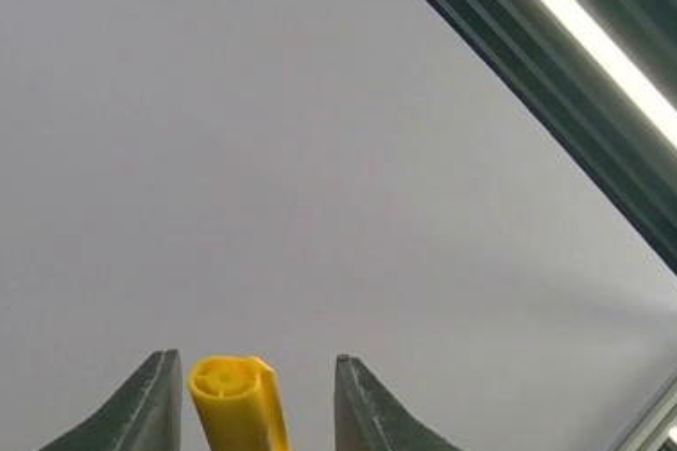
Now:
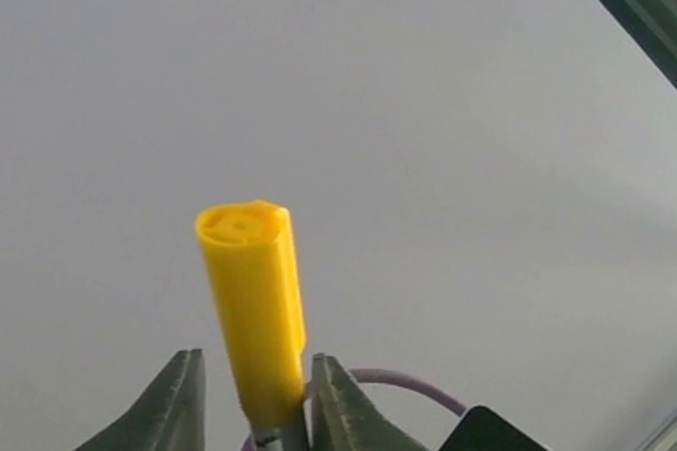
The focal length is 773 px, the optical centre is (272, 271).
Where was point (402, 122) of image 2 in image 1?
[332, 202]
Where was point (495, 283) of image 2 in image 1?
[424, 352]
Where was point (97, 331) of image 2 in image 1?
[39, 413]
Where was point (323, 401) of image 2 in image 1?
on the gripper
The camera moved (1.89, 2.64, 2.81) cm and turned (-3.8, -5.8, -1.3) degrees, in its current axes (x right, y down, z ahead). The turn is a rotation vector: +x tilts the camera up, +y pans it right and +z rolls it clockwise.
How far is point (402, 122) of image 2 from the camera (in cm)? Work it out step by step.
Same point in image 1: (332, 202)
Lens distortion: small
With the camera's turn undone = (332, 202) rotated by (3.8, 5.8, 1.3) degrees = (415, 151)
Parallax in y = 151 - 122 = 29 px
Pixels from centre = 151 - 271 = -120 px
Depth = (focal length * move down - pixels from centre * move ahead) / parallax = (773 * 2.64 - (-120) * 2.81) / 29 = (2040.72 - (-337.2)) / 29 = 2377.92 / 29 = 82.0 cm
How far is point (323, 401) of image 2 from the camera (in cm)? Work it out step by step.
Same point in image 1: it moves with the camera, so can't triangulate
Estimated depth ~ 11.4 cm
